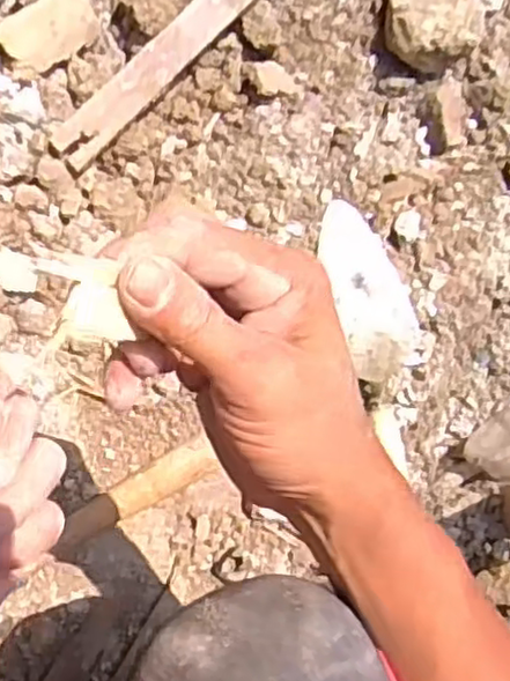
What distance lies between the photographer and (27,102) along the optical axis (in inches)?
25.48

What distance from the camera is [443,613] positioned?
306 mm

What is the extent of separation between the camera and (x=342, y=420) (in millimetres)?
293

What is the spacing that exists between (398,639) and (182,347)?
150mm

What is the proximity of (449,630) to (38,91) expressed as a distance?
523mm

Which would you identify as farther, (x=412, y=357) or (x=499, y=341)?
(x=499, y=341)

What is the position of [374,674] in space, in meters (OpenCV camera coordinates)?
(0.048, 0.135, 0.305)

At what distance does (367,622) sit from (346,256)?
0.465m

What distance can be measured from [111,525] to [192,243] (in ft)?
1.237

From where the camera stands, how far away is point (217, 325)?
27.9 cm

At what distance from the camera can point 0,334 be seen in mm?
623

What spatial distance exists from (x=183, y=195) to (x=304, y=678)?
0.495 meters

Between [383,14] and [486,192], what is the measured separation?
189 mm

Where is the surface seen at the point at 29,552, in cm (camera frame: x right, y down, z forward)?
(-8.4, 7.9, 28.3)

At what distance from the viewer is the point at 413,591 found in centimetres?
30.6

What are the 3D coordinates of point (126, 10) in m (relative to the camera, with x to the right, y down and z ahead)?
(-0.106, -0.261, 0.698)

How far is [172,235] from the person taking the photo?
0.282 m

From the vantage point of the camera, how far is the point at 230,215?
2.340 ft

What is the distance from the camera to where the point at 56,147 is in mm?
650
